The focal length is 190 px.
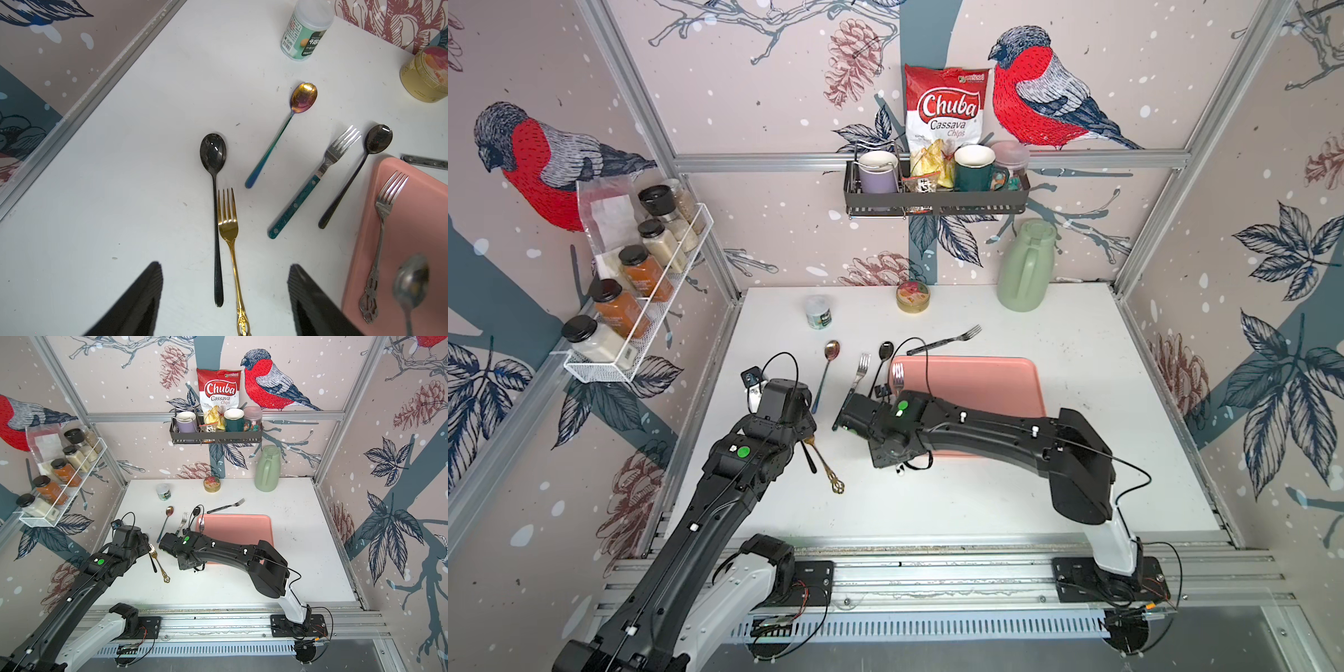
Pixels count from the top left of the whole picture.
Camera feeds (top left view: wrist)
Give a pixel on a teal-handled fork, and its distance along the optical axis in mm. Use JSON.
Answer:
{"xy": [300, 200], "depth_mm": 277}

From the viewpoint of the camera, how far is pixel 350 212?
0.947ft

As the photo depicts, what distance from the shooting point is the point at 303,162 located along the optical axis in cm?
30.5

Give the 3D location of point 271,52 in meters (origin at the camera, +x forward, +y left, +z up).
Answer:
(0.366, -0.094, 0.214)

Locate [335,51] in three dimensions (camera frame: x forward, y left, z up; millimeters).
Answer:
(387, -235, 230)

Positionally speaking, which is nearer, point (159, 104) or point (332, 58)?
point (159, 104)

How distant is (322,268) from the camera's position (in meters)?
0.261

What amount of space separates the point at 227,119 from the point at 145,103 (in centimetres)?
13.4

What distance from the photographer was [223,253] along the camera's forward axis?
0.254 meters

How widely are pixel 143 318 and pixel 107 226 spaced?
0.207m

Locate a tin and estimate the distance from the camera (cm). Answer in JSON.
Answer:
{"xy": [434, 76], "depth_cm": 34.2}

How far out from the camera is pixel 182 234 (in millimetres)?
254

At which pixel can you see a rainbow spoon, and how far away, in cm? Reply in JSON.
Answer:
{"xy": [305, 94], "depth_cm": 32.0}

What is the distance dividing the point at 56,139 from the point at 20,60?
0.116 metres

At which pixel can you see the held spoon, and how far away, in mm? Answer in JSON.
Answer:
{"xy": [410, 279], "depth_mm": 179}

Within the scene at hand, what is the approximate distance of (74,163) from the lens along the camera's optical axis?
0.265 meters

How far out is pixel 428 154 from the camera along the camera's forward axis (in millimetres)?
337

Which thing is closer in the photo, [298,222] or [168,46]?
[298,222]

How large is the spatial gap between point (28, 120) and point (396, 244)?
1.885ft

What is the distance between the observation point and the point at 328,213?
11.11 inches

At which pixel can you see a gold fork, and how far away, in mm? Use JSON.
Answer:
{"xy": [227, 227], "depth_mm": 260}

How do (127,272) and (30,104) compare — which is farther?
(30,104)

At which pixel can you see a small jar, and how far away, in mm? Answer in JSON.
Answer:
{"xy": [305, 32], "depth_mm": 314}
